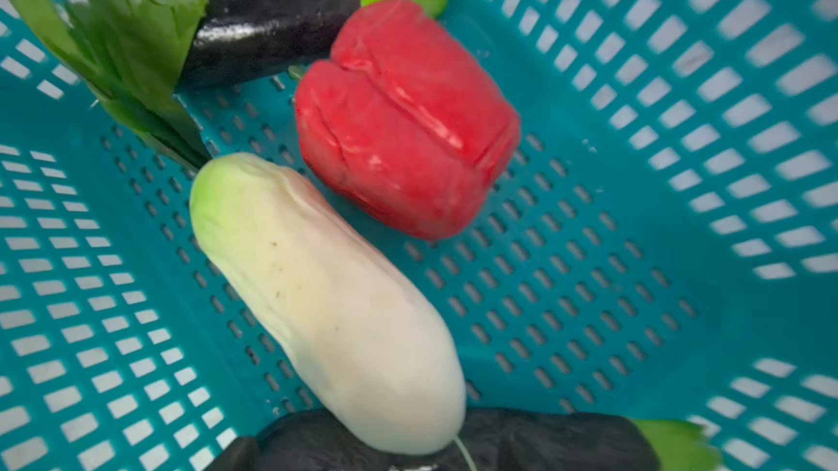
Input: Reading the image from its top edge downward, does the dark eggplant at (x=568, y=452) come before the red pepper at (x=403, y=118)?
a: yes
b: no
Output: b
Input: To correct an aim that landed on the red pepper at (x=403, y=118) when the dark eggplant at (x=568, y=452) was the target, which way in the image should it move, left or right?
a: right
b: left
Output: a
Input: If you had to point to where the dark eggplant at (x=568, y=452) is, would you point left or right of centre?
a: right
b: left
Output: a
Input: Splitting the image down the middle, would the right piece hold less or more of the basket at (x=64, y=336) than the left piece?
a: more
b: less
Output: b
